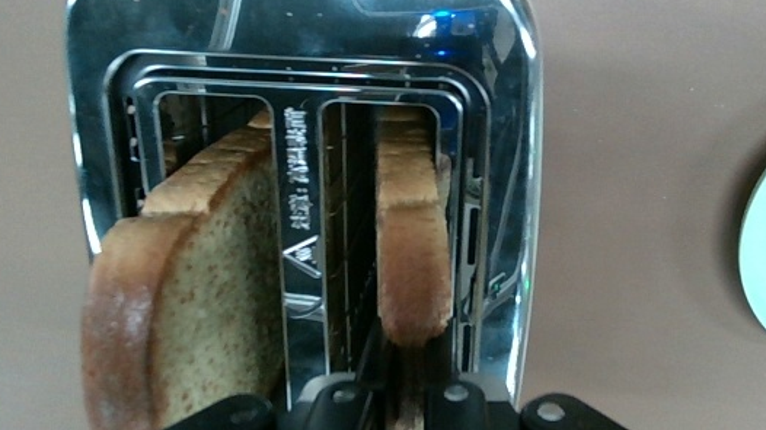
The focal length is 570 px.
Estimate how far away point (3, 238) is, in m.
0.399
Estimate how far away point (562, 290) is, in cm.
39.4
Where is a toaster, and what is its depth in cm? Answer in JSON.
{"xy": [313, 13], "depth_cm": 16.0}
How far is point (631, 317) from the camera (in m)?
0.398
